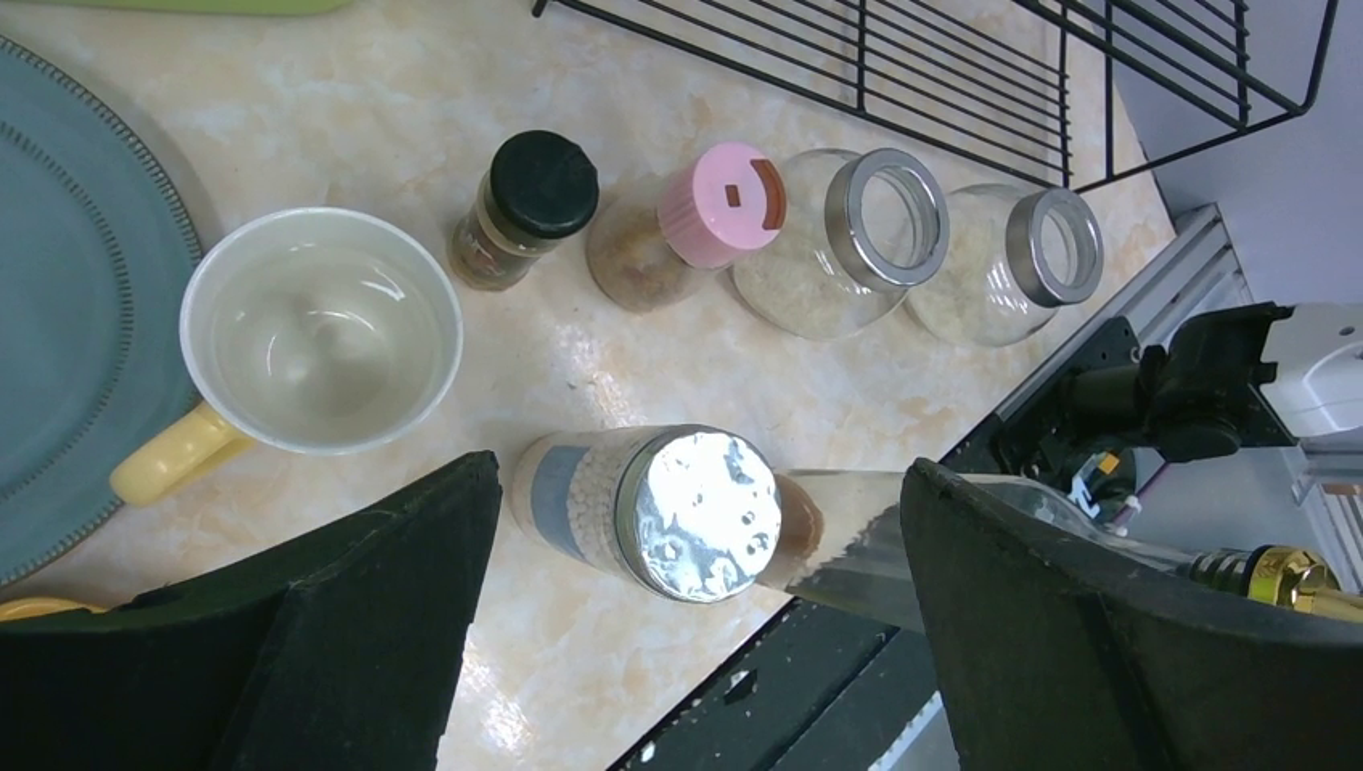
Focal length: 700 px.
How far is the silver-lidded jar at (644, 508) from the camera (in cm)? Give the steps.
Physical size ≈ 5.0 cm
Opposite edges: (628, 578), (665, 427)
Size in the image = √((665 − 628)² + (578 − 427)²) = 155 px
Distance from the camera = focal length × physical size / size in the image = 700 × 5.0 / 155 = 22.6 cm
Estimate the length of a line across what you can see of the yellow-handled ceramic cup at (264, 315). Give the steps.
Physical size ≈ 7.1 cm
Opposite edges: (243, 227), (299, 452)
Size in the image = √((299 − 243)² + (452 − 227)²) = 232 px
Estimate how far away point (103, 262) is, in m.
0.267
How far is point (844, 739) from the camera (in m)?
0.418
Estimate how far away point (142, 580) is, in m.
0.273
